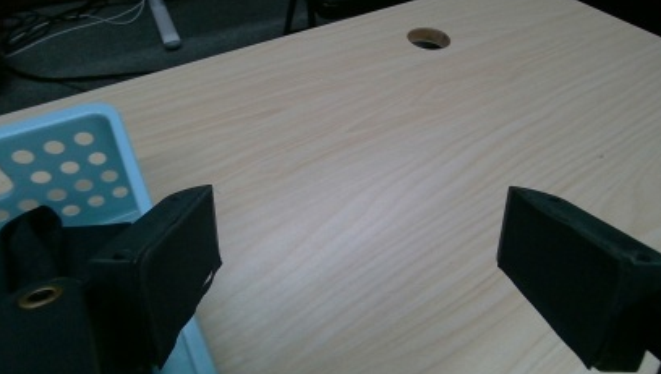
Query: Of point (x=219, y=279) and point (x=516, y=240), which lies nearer to the camera?
Result: Point (x=516, y=240)
Query: Guess how far point (x=204, y=298) is from the lens.
Result: Around 21 cm
Query: Ranking point (x=269, y=148) and point (x=188, y=18) by distance from the camera, which comes out farther?
Result: Point (x=188, y=18)
Query: Please estimate how far point (x=188, y=18) lies from point (x=204, y=298).
Result: Around 184 cm
Query: What depth does the camera see point (x=528, y=355) at?
Result: Around 19 cm
Query: I'd like to know the distance between point (x=528, y=355) and point (x=516, y=240).
Result: Around 15 cm
Query: Could you estimate how far point (x=397, y=365) is from the camera?
Result: Around 19 cm
